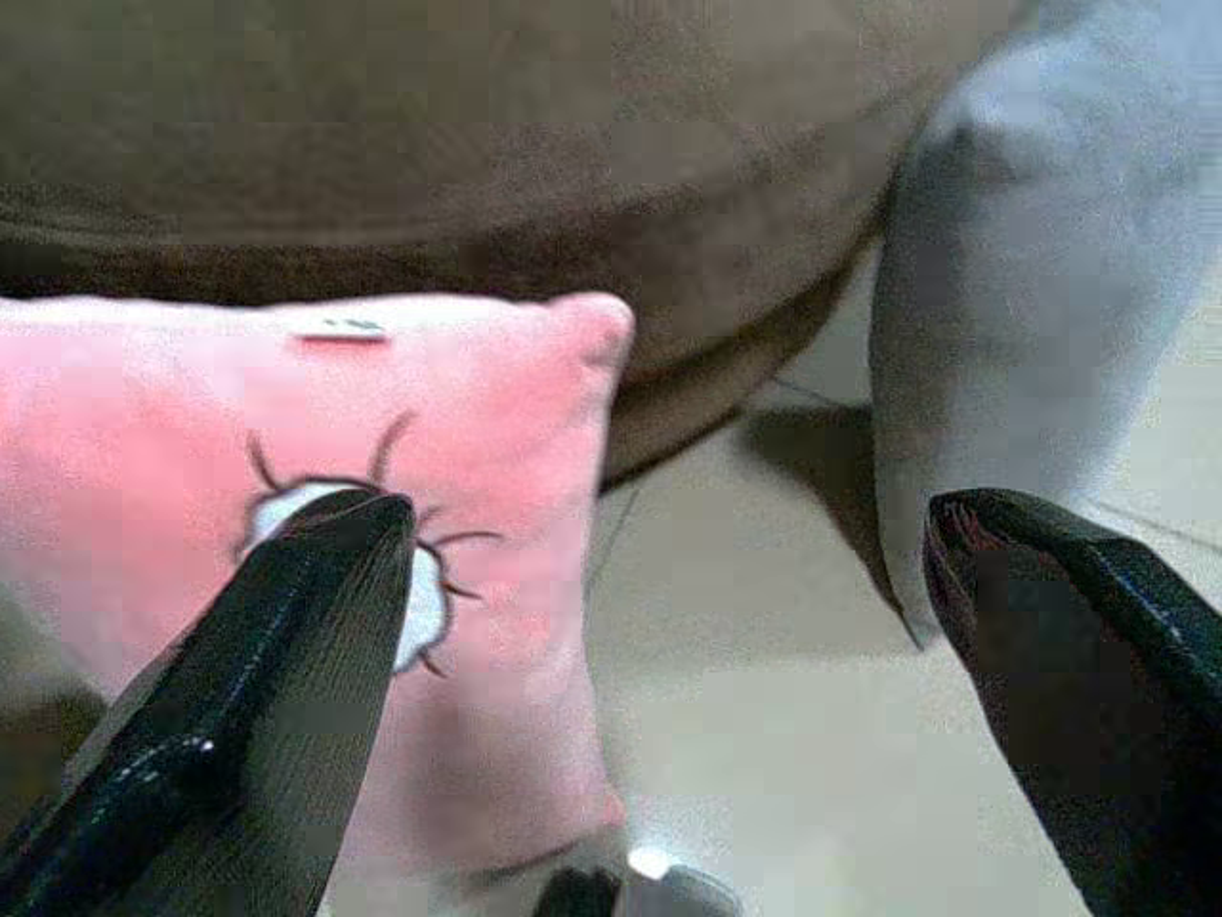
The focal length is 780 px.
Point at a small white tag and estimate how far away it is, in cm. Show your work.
Position in the image: (329, 325)
Opposite edges: (295, 326), (384, 330)
Size in the image = sqrt((384 - 295)**2 + (330 - 326)**2) = 89 px
True size ~ 3.0 cm
Distance from the camera = focal length * true size / size in the image = 780 * 3.0 / 89 = 26.3 cm
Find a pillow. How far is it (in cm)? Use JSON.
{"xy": [167, 430], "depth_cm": 24.8}
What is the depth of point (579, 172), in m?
0.28
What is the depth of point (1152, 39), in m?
0.29
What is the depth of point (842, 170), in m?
0.34
